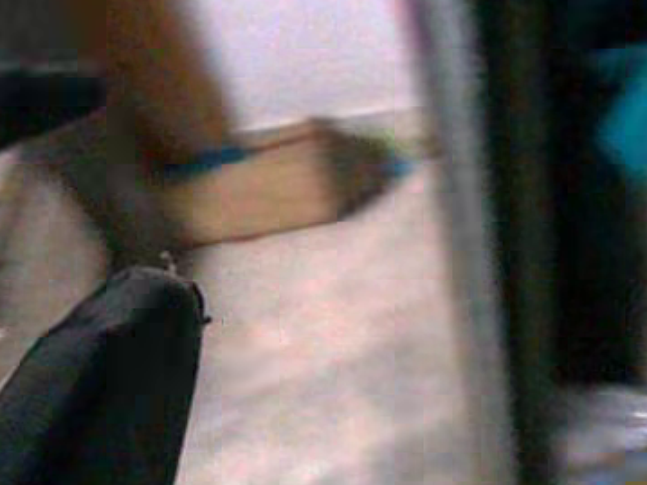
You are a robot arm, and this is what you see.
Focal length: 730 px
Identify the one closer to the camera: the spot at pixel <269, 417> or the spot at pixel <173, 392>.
the spot at pixel <173, 392>
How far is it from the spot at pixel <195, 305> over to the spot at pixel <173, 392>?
1.4 cm
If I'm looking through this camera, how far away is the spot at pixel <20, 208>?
98.5 cm
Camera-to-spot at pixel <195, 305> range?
10.2 cm
